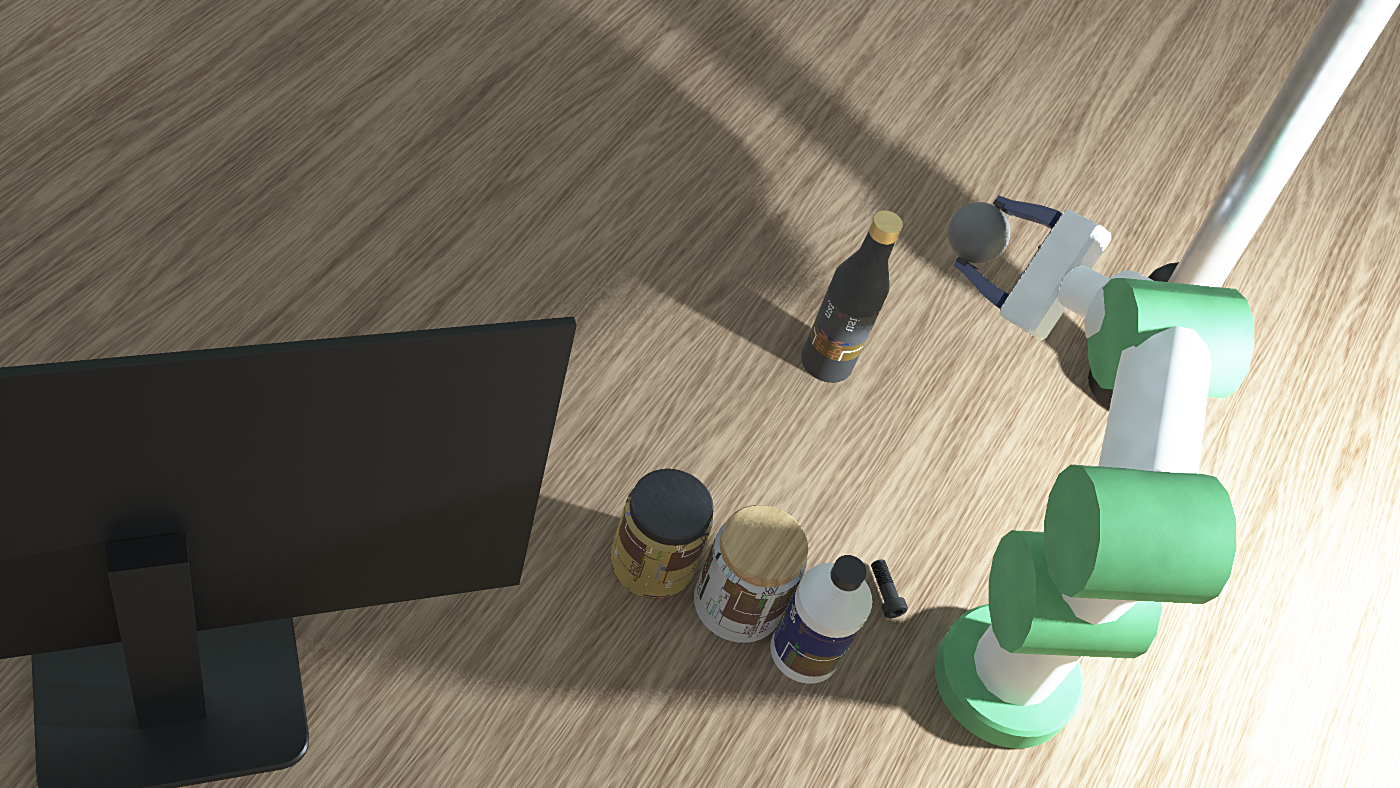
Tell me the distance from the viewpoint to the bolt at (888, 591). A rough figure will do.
1.5 m
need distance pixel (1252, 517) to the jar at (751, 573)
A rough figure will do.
0.6 m
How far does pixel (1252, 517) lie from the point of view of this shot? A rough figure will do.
1.7 m
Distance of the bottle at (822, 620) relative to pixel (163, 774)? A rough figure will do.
0.6 m
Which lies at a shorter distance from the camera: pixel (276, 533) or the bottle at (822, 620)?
pixel (276, 533)
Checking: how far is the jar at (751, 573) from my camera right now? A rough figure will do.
1.4 m
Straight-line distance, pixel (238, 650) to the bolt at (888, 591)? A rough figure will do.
0.6 m
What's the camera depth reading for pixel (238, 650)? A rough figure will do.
1.4 m
